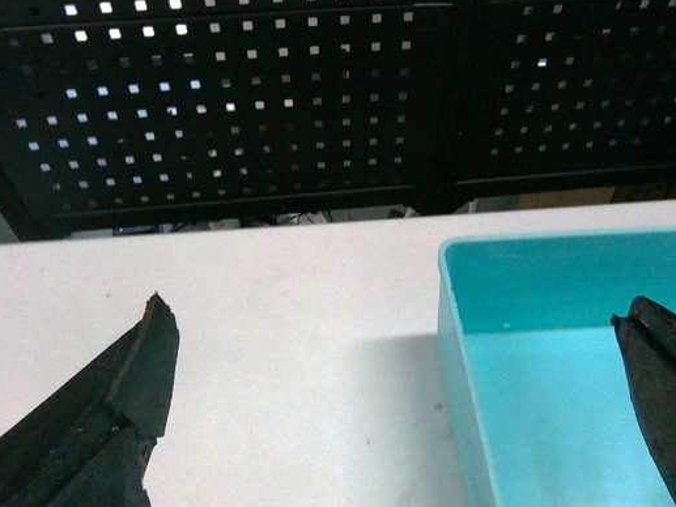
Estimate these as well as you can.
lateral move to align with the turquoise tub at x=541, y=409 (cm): 11.2 to the right
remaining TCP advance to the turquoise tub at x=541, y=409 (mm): 149
